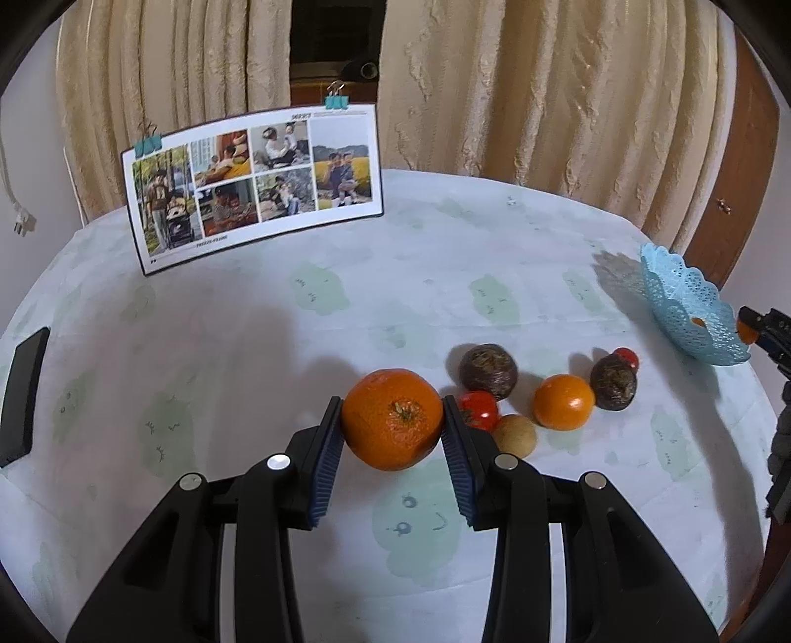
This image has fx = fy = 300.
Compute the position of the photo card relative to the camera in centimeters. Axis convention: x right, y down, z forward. (-14.6, -14.8, 27.0)
